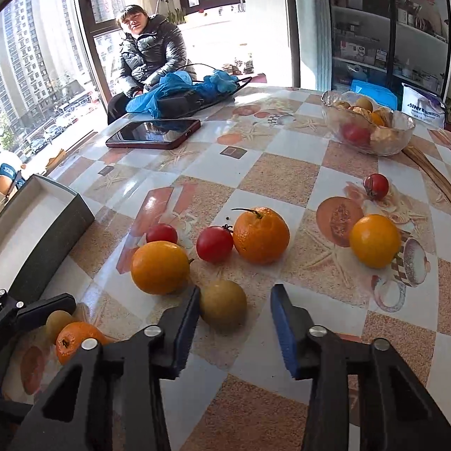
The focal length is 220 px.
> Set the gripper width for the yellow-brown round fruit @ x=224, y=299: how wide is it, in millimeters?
around 24 mm
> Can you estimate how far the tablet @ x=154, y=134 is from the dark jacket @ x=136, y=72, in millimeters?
around 1203 mm
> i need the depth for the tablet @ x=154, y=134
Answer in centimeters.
around 27.3 cm
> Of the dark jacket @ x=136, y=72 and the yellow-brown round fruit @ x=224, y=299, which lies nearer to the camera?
the yellow-brown round fruit
